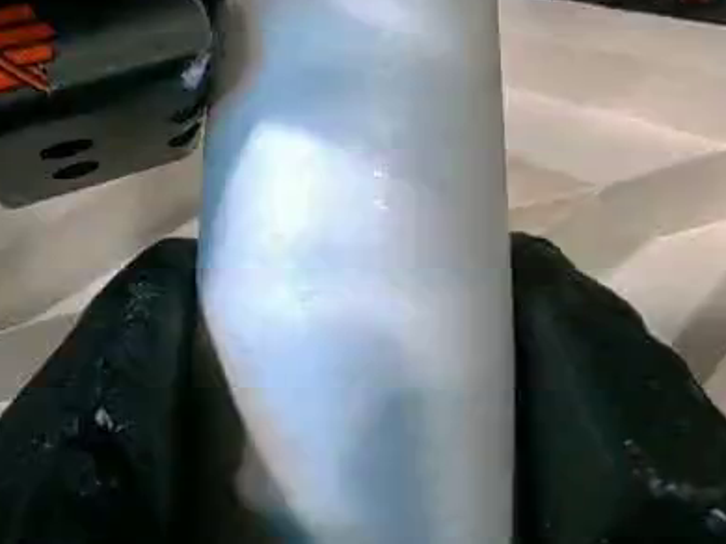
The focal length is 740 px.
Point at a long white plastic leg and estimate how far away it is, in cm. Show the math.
Pixel: (356, 306)
Endpoints: (201, 262), (507, 262)
Size in the image = 507 - 201 = 306 px
True size ≈ 3.6 cm
Distance from the camera = focal length * true size / size in the image = 740 * 3.6 / 306 = 8.7 cm
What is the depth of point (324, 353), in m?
0.078
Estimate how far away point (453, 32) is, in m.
0.091
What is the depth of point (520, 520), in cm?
8.1
